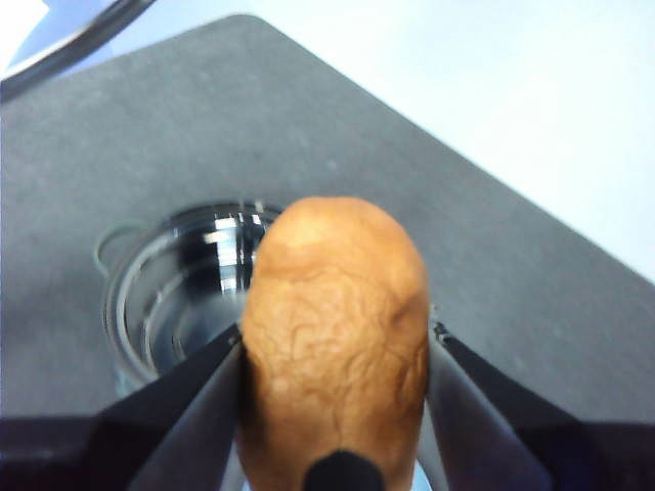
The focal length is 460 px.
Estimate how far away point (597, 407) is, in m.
0.585
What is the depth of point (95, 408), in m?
0.497
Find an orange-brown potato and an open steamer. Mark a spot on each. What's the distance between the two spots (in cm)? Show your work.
Orange-brown potato: pixel (337, 318), depth ≈ 10.3 cm
Open steamer: pixel (175, 297), depth ≈ 51.8 cm
Offset in the image plane ≈ 18.5 cm
Depth offset = 51.8 - 10.3 = 41.5 cm
Distance = sqrt(offset in the image plane^2 + depth offset^2) = sqrt(18.5^2 + 41.5^2) = 45.4 cm
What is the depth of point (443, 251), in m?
0.691
